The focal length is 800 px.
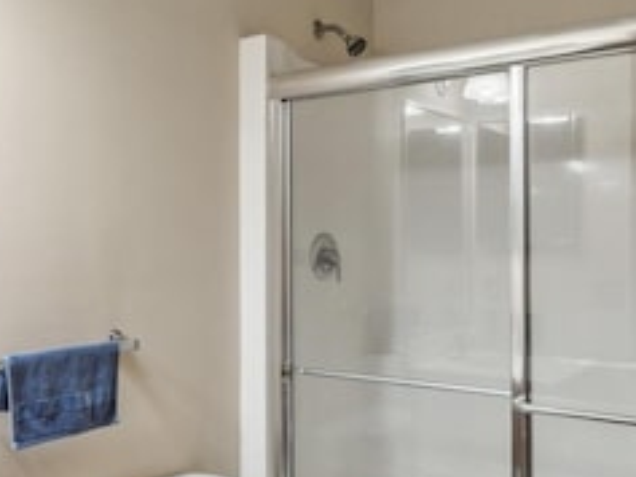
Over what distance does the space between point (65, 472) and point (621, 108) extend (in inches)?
65.0

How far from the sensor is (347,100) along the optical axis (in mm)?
2299

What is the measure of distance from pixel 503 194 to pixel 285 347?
0.72 m

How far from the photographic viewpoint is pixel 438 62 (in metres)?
2.08

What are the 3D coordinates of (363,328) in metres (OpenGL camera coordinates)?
(0.12, -0.26, -2.40)

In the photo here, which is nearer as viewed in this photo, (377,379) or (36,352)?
(36,352)

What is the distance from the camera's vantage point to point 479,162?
229cm

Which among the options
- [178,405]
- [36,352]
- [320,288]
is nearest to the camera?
[36,352]

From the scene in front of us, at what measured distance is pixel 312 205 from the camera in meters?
2.34

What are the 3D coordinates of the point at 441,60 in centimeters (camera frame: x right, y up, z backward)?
(29, 45, -207)

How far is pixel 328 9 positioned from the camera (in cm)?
267

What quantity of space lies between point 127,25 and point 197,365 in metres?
0.87

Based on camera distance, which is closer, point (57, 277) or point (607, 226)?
point (57, 277)

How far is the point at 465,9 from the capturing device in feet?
9.29

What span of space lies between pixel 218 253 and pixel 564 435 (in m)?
1.07

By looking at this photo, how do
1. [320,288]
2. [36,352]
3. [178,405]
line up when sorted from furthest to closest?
[320,288]
[178,405]
[36,352]

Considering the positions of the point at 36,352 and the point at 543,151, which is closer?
the point at 36,352

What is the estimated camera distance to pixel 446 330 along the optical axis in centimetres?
232

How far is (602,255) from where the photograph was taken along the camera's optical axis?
223 cm

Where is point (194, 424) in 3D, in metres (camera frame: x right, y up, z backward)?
(-0.32, -0.48, -2.03)

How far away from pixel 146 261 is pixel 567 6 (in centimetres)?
163

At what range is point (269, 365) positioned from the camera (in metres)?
2.21

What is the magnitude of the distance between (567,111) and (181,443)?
130 centimetres
